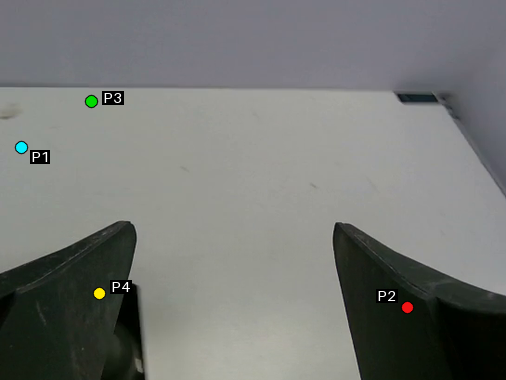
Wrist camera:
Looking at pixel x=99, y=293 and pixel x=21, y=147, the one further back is pixel x=21, y=147.
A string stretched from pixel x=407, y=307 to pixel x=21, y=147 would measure 55 cm.
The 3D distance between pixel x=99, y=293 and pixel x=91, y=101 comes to 53 cm.
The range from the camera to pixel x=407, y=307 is 8 cm.
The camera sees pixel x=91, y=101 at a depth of 57 cm.
